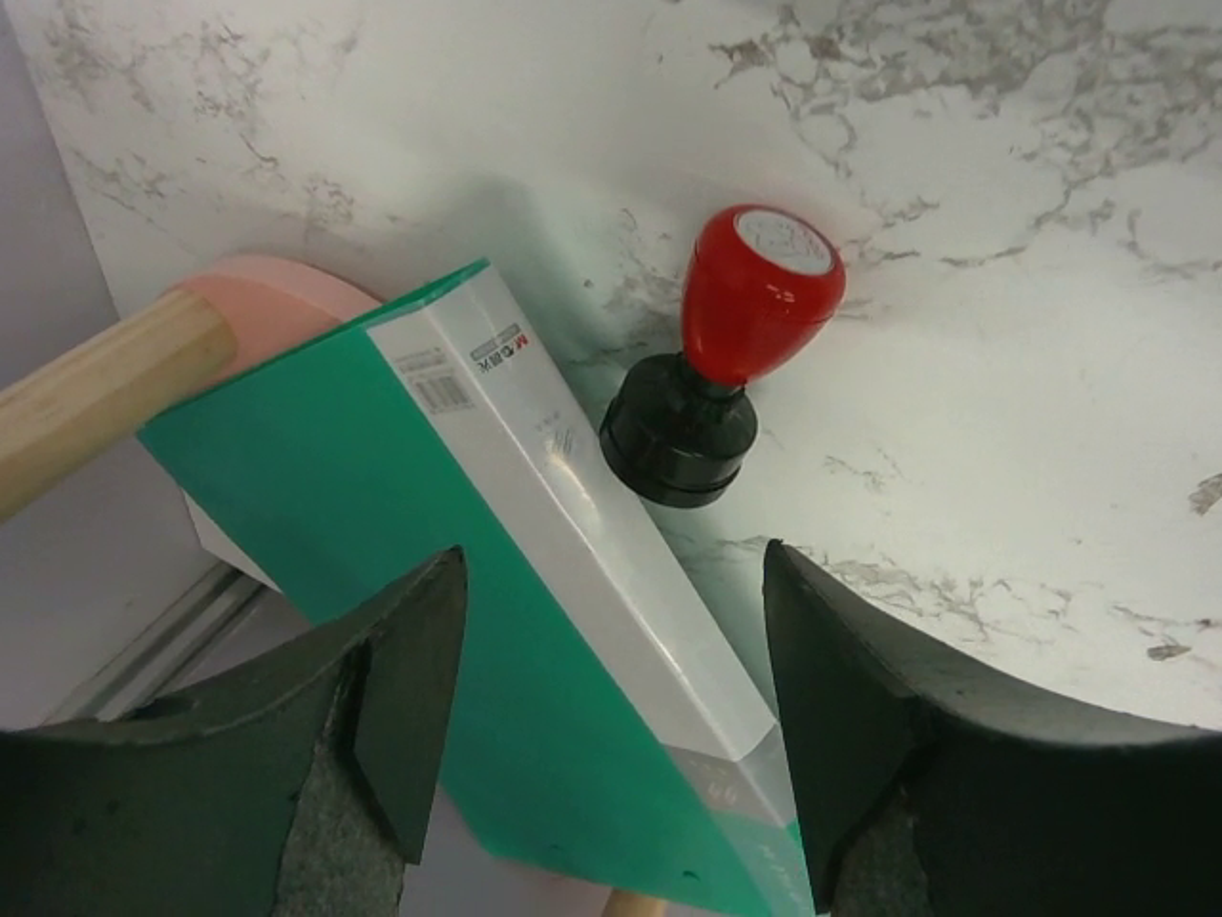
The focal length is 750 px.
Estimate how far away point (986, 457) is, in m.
0.199
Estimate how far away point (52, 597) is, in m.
0.391
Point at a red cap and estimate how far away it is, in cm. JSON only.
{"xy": [766, 276], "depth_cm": 16.0}
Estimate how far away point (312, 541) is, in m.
0.327
